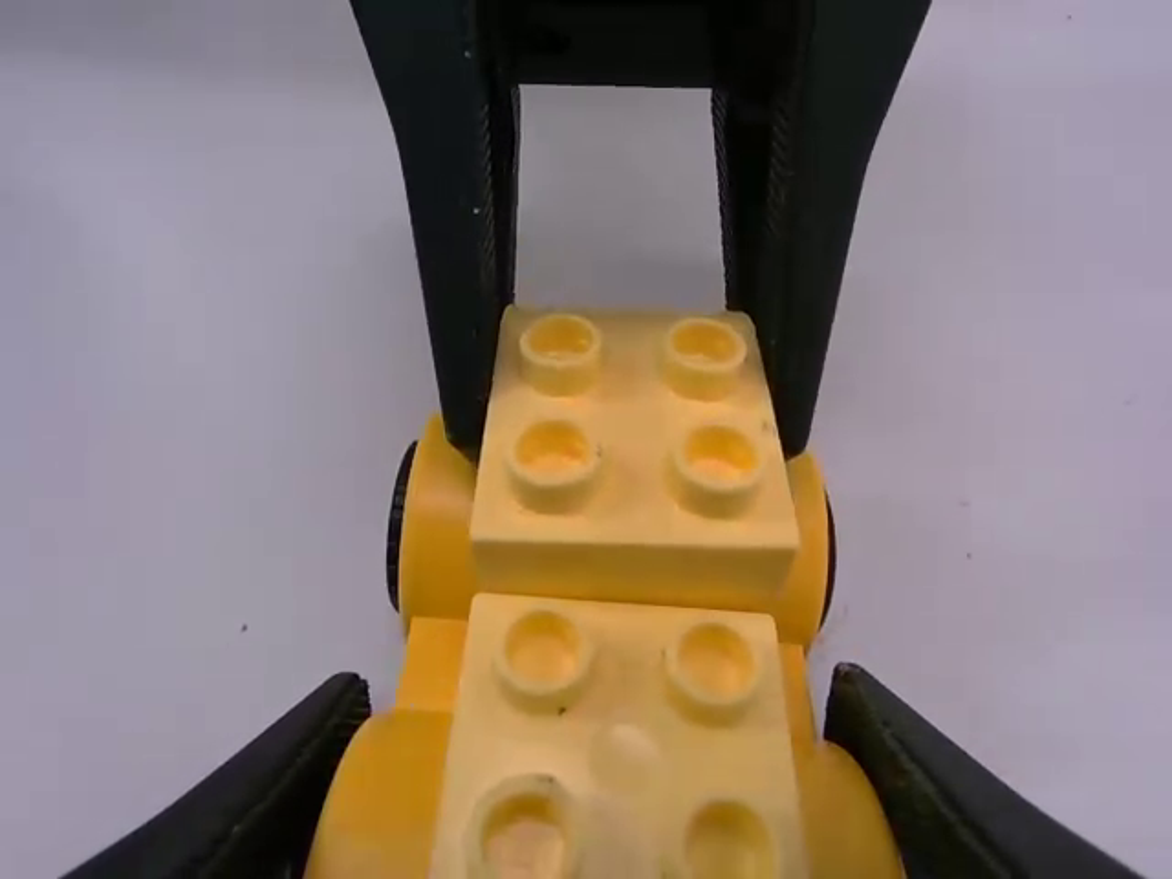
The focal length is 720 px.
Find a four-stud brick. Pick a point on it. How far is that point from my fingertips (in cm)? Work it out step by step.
Where the fingertips would meet: pixel (593, 711), depth ≈ 9.5 cm
Four-stud brick: pixel (634, 526), depth ≈ 7.4 cm
Forward = object depth − fingertip depth = 7.4 − 9.5 = -2.1 cm
Right of the fingertips ≈ 0.4 cm
Down from the fingertips ≈ -2.7 cm
Distance = √(forward² + right² + down²) = √((-2.1)² + 0.4² + (-2.7)²) = 3.4 cm
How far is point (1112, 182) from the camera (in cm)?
22.7
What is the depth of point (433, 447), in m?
0.096
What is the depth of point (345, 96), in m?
0.229
